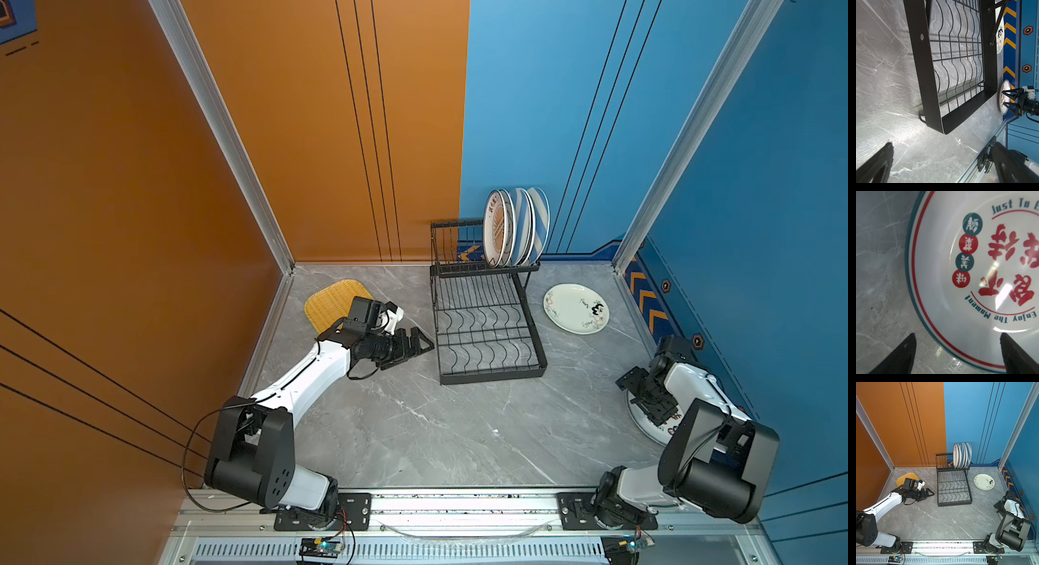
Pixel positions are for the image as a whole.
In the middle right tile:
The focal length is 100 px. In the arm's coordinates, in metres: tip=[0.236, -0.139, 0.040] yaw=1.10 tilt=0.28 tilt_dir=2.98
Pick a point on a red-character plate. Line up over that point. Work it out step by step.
Red-character plate: at (1013, 270)
Spot straight below the gripper: (958, 326)
Offset right in the picture ≈ 0.055 m
Offset up in the picture ≈ 0.056 m
Picture right, in the arm's axes = (cos(yaw), sin(yaw)) = (cos(1.10), sin(1.10)) = (0.454, 0.891)
Picture up, in the arm's axes = (-sin(yaw), cos(yaw)) = (-0.891, 0.454)
Move = offset right · picture right + offset up · picture up = 0.055 · (0.454, 0.891) + 0.056 · (-0.891, 0.454) = (-0.025, 0.074) m
Target = tip + move = (0.236, -0.139) + (-0.025, 0.074) = (0.211, -0.065) m
Length of the move = √((-0.025)² + 0.074²) = 0.078 m
Lined up already (within 0.02 m)? 0.078 ≥ 0.02, so no
